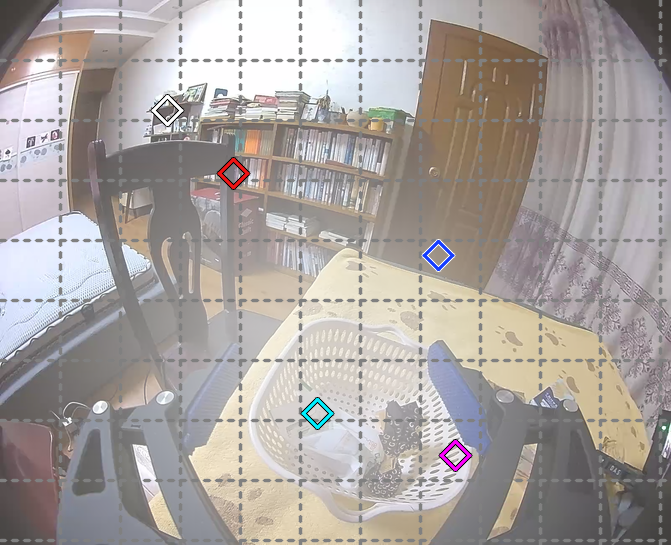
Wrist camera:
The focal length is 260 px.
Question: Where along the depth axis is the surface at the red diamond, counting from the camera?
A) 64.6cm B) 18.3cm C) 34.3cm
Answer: A)

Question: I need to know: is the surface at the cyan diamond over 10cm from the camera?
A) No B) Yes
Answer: B)

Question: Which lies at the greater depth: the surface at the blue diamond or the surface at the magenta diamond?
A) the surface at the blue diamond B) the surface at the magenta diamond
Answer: A)

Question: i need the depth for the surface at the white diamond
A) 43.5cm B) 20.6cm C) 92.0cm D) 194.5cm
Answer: D)

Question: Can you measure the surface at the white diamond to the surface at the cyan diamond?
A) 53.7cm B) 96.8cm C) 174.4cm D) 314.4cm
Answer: D)

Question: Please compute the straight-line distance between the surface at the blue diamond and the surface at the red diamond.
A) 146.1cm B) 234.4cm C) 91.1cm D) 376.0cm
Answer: A)

